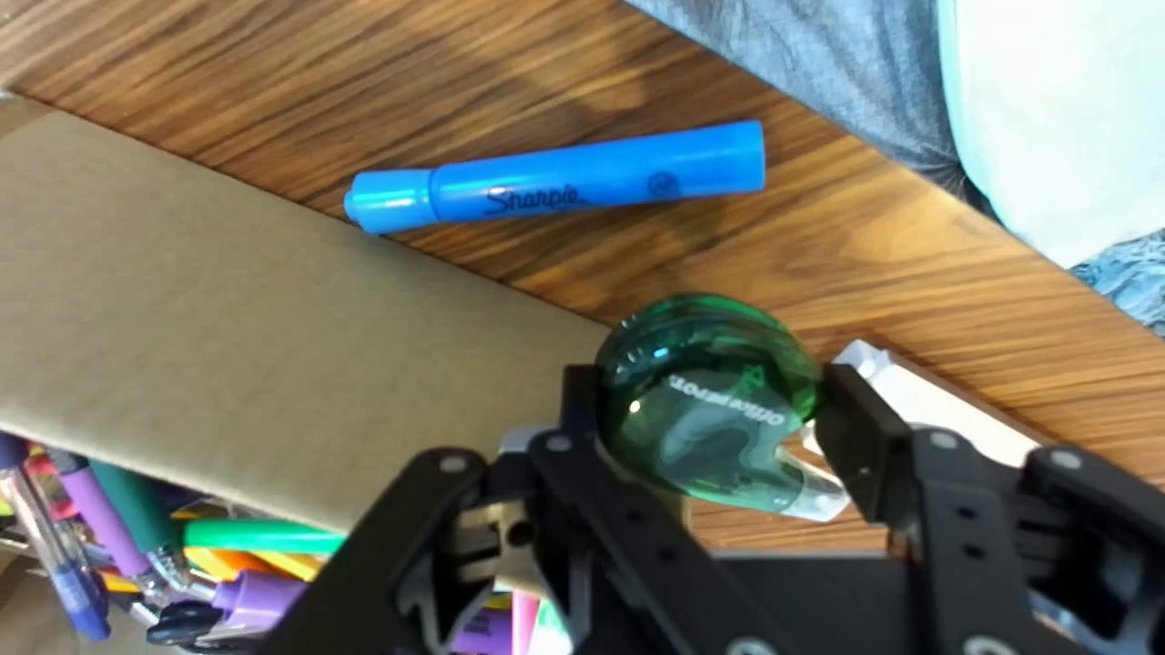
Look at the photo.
Give me the depth of the cardboard box seen at (248, 351). Measure in cm. Round it.
The camera is separated from the cardboard box seen at (248, 351) by 16 centimetres.
Give me the depth of the blue Sharpie marker seen at (693, 162). Measure in cm. Round it.
The camera is separated from the blue Sharpie marker seen at (693, 162) by 18 centimetres.
What is the real-world size of the blue Sharpie marker seen at (693, 162) at its longest, in cm? Round it.
The estimated length of the blue Sharpie marker seen at (693, 162) is 12 centimetres.
how far is it the blue Sharpie marker seen at (693, 162) to the cardboard box seen at (248, 351)
Measure in cm. Round it.
The real-world distance between the blue Sharpie marker seen at (693, 162) and the cardboard box seen at (248, 351) is approximately 12 centimetres.
is the blue Sharpie marker seen at (693, 162) thinner than 4 centimetres across
Yes
